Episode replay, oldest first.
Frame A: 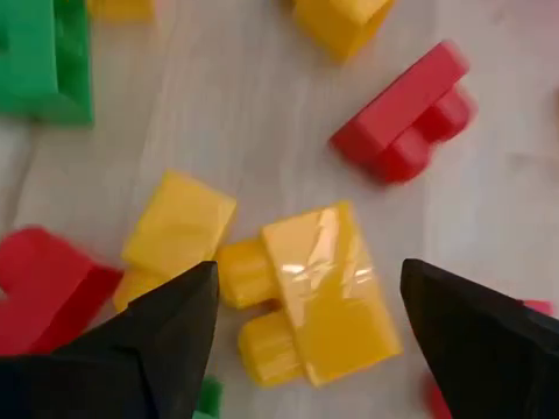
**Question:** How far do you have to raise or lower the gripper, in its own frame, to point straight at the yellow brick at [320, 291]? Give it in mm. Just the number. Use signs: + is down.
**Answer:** 22

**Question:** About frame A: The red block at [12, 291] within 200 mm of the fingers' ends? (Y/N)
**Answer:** Y

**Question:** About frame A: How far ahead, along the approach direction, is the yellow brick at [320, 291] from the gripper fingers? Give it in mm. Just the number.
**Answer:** 26

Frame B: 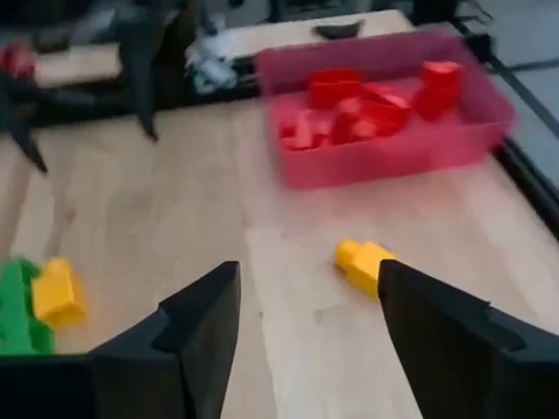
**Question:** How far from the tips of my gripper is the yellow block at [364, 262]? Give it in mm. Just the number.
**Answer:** 230

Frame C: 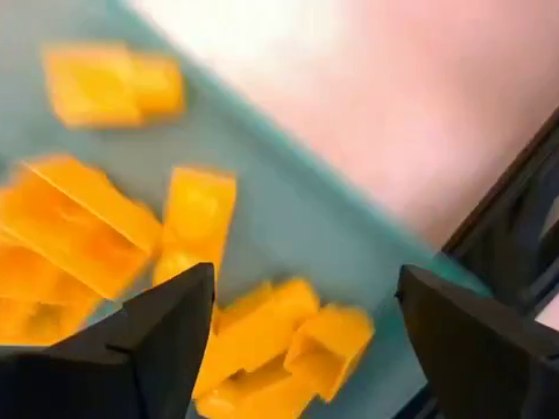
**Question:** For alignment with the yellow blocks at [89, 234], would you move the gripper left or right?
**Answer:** left

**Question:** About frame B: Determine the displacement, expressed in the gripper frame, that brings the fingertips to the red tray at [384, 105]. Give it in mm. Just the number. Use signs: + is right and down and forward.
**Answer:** [123, -15, 382]

